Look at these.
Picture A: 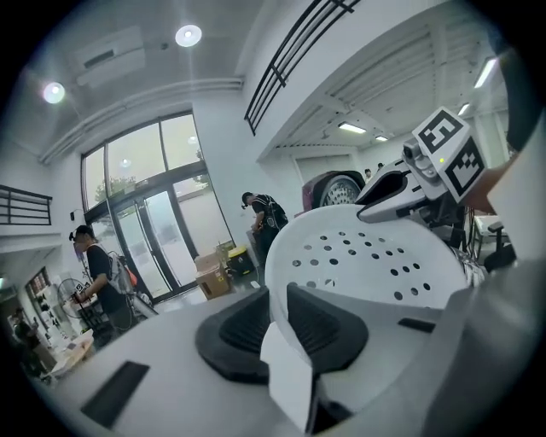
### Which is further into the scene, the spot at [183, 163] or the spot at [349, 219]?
the spot at [183, 163]

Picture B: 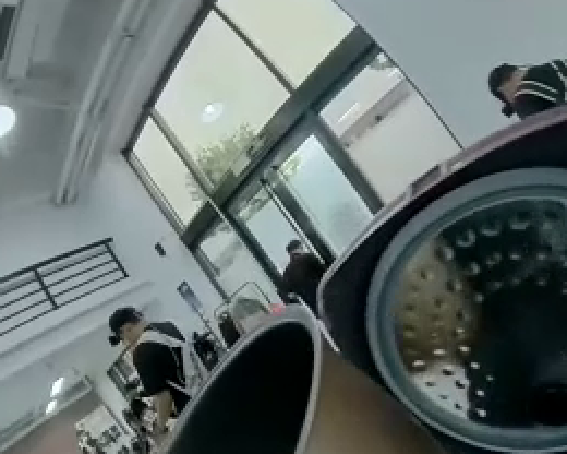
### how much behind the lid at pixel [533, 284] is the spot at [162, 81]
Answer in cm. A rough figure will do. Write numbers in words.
four hundred seventeen centimetres

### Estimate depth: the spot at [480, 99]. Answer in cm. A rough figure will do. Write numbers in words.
two hundred forty-three centimetres

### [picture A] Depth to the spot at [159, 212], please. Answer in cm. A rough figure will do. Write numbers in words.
two hundred thirty-four centimetres

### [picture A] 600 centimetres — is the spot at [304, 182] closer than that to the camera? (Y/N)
Y

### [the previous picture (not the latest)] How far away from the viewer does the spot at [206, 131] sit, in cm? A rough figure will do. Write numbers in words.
two hundred fifty-four centimetres

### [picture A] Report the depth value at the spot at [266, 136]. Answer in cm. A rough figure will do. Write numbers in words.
two hundred thirty-six centimetres

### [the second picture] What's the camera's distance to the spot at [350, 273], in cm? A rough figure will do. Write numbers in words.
twenty-four centimetres

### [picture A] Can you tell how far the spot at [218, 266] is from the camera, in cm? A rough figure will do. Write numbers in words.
two hundred nineteen centimetres

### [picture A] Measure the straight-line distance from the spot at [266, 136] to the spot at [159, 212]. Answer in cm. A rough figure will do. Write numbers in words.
two hundred eighty-nine centimetres

